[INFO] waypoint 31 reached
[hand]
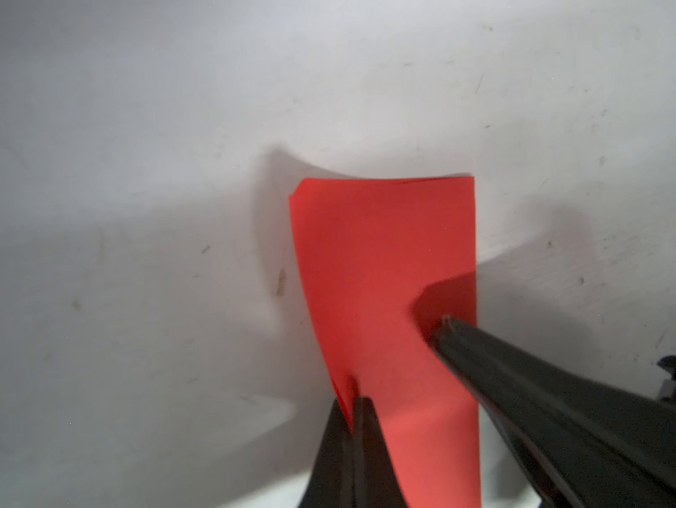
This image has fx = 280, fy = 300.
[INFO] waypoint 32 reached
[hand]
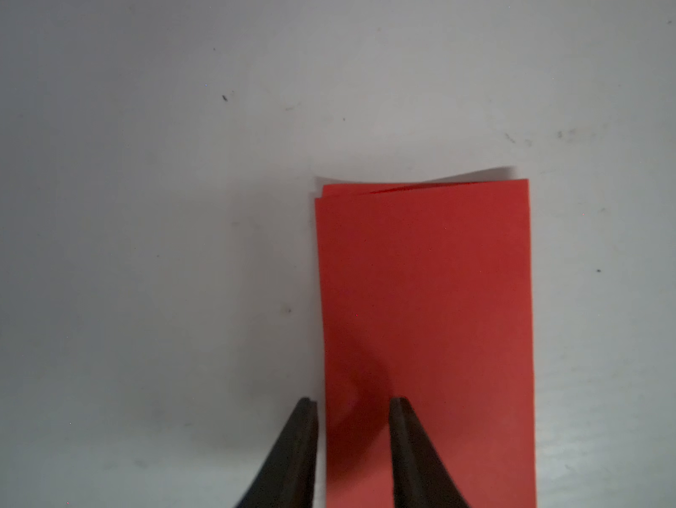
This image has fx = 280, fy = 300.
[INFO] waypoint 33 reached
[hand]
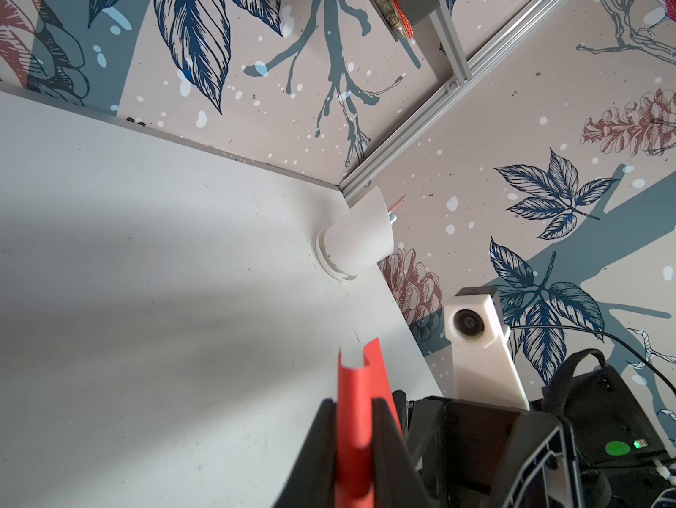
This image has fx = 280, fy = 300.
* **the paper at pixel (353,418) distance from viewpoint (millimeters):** 77
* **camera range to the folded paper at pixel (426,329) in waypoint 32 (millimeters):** 96
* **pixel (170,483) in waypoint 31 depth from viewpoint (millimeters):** 89
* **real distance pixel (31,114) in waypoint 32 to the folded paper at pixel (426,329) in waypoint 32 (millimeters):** 161
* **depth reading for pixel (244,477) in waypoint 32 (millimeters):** 107
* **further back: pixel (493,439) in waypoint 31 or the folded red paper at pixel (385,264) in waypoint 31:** pixel (493,439) in waypoint 31
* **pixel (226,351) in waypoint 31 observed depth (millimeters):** 87
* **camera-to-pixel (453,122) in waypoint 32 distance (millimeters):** 99
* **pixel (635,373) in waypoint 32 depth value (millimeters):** 94
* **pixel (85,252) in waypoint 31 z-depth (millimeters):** 76
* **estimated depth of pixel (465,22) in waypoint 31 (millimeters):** 88
